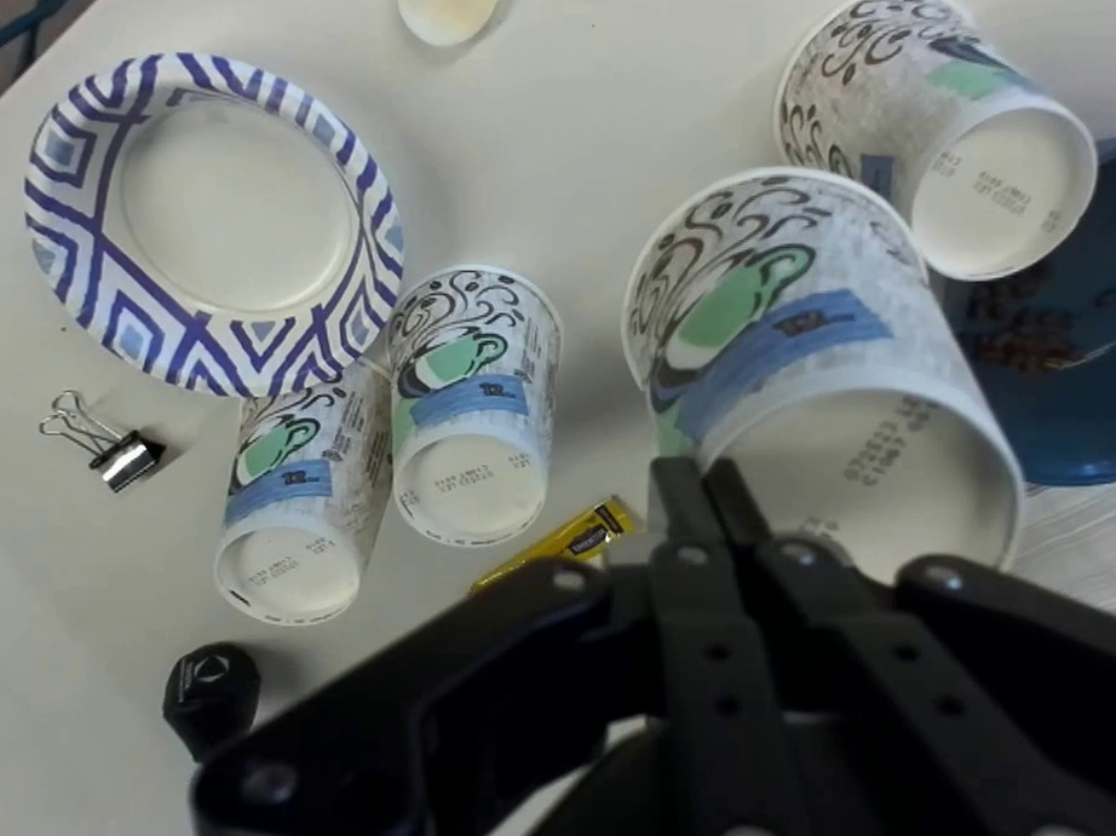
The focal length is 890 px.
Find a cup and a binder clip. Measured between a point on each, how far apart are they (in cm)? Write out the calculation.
Cup: pixel (913, 114), depth ≈ 29.1 cm
Binder clip: pixel (122, 453), depth ≈ 46.1 cm
Difference in the image plane ≈ 35.9 cm
Depth difference = 46.1 - 29.1 = 17.0 cm
Distance = sqrt(difference in the image plane^2 + depth difference^2) = sqrt(35.9^2 + 17.0^2) = 39.7 cm
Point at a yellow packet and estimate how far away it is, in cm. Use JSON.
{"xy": [574, 537], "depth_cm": 51.6}
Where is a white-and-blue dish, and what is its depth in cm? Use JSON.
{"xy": [240, 313], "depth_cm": 42.4}
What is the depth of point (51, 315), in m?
0.423
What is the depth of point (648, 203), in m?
0.406
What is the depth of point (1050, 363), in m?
0.462
